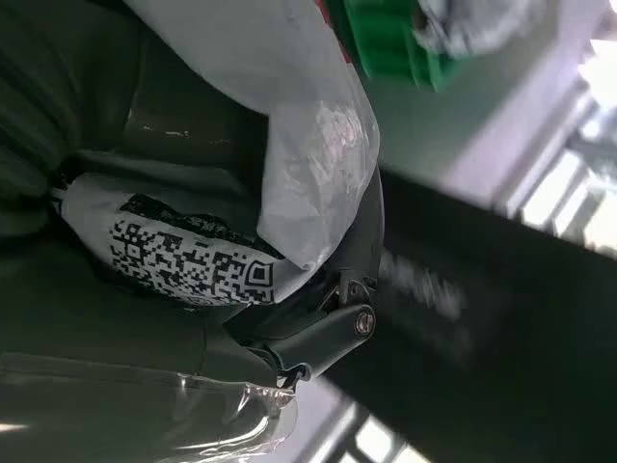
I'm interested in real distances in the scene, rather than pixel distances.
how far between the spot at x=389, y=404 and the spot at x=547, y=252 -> 0.149 m.
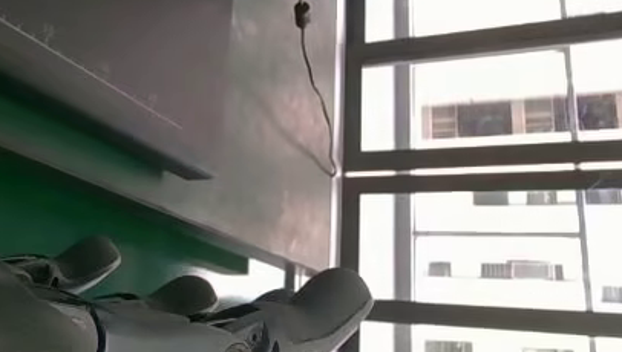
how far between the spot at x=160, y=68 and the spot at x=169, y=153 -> 0.057 m.
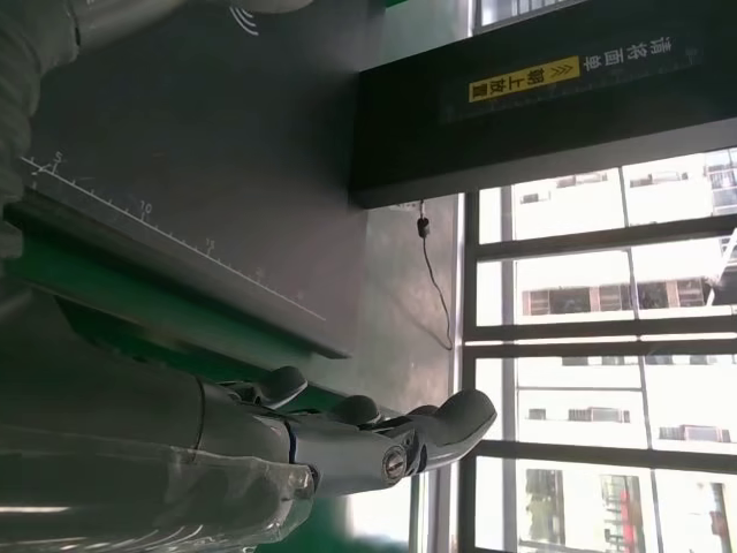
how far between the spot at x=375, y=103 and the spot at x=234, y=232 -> 0.238 m.
